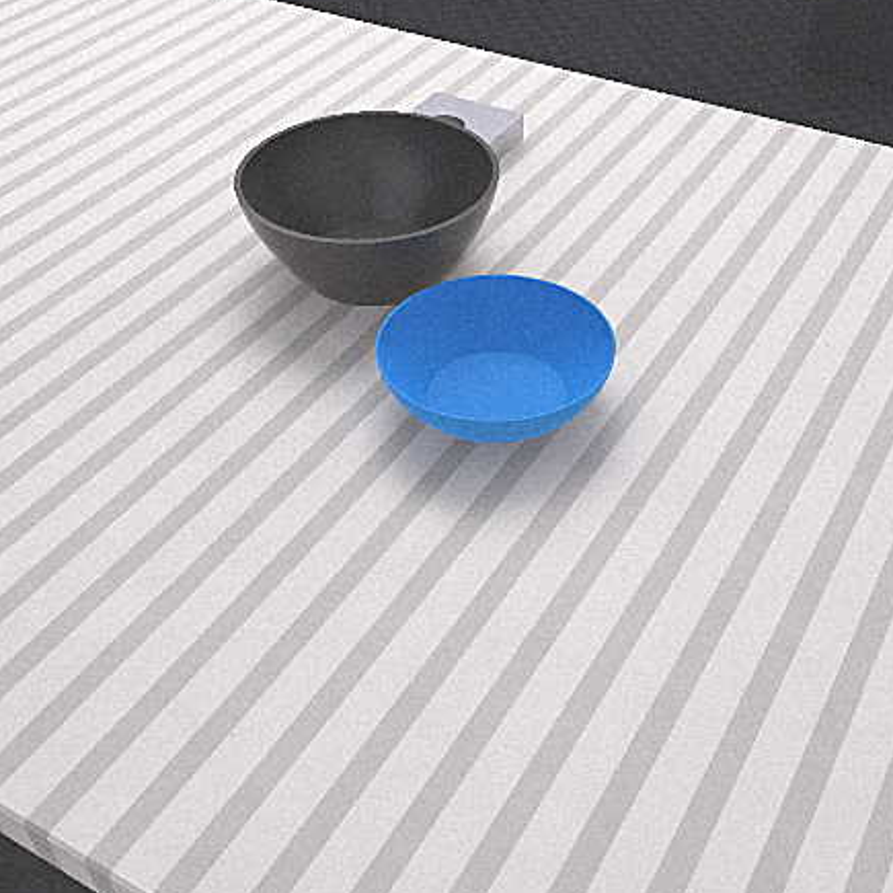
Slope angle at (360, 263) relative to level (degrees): 70
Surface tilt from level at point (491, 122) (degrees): 1
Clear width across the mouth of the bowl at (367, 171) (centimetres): 15.8
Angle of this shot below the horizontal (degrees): 43
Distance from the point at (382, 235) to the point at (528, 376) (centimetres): 18.1
